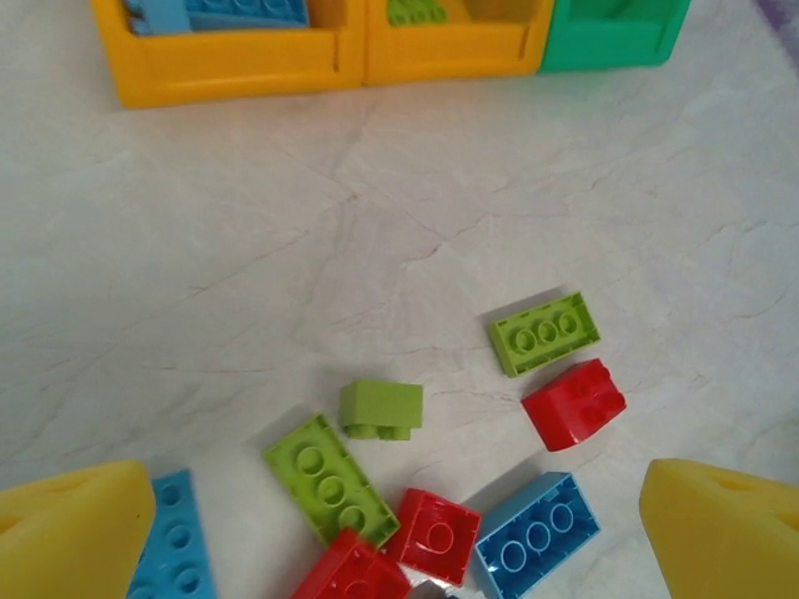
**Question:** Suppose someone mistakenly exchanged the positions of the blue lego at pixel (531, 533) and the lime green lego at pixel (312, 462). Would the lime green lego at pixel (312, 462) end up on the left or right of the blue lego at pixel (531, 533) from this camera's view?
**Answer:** Right

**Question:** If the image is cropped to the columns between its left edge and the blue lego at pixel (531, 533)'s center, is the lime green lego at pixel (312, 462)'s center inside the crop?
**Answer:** Yes

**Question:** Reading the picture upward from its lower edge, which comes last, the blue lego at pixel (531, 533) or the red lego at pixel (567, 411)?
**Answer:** The red lego

